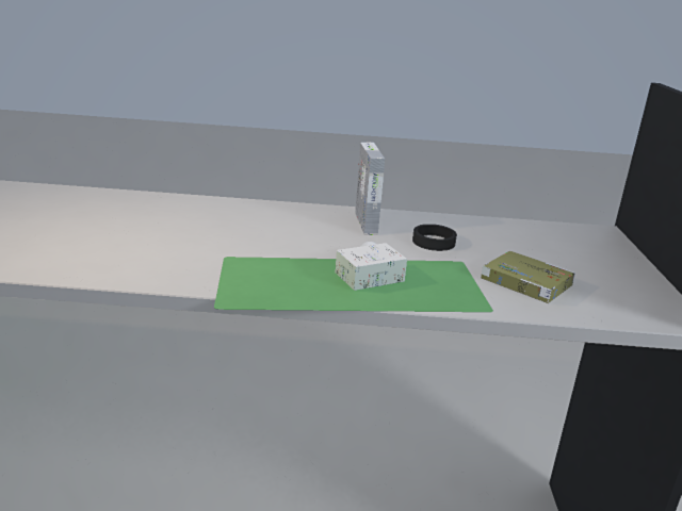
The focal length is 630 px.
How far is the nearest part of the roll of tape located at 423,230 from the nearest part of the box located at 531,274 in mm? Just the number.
114
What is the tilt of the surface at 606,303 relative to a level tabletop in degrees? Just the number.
0
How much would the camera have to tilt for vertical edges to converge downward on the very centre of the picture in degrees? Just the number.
66
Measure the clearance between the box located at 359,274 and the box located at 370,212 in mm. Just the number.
152
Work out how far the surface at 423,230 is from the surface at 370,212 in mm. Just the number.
127
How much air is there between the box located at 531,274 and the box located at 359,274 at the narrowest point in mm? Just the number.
152
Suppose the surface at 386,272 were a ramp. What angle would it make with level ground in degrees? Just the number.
90
